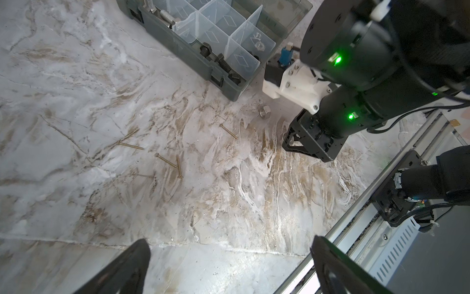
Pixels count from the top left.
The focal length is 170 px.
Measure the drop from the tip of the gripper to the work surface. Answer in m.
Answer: Approximately 0.186 meters.
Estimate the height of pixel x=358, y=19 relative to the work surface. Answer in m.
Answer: Approximately 0.228 meters.
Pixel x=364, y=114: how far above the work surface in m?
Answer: Approximately 0.169 meters.
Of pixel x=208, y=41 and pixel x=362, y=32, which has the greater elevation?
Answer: Pixel x=362, y=32.
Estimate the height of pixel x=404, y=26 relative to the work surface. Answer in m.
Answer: Approximately 0.235 meters.
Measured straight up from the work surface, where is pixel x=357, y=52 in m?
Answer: Approximately 0.217 meters.
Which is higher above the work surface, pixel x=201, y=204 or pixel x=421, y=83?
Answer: Pixel x=421, y=83.
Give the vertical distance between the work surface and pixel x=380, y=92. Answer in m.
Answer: Approximately 0.192 meters.
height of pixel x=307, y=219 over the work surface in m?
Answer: Approximately 0.000 meters.
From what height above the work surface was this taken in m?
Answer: Approximately 0.288 meters.
